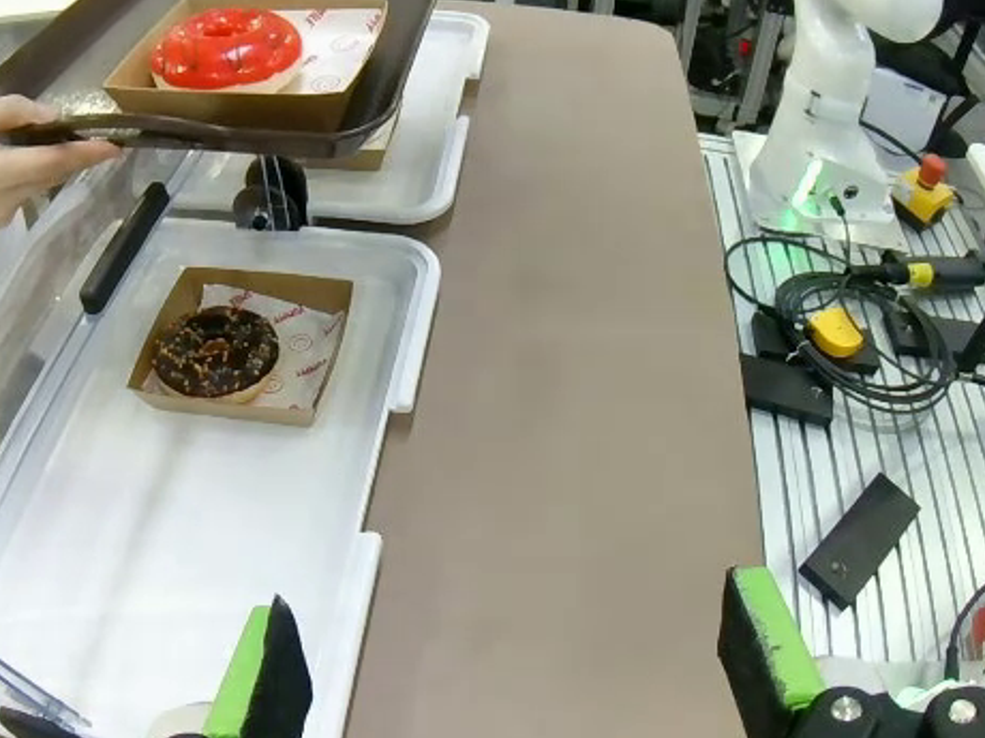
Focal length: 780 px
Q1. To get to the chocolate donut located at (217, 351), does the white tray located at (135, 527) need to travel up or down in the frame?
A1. up

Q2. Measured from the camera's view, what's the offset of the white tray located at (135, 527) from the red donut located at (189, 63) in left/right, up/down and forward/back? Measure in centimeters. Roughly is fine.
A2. left by 4 cm; down by 30 cm; forward by 3 cm

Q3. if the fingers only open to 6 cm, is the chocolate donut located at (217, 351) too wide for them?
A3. yep

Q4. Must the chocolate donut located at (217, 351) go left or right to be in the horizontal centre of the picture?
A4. right

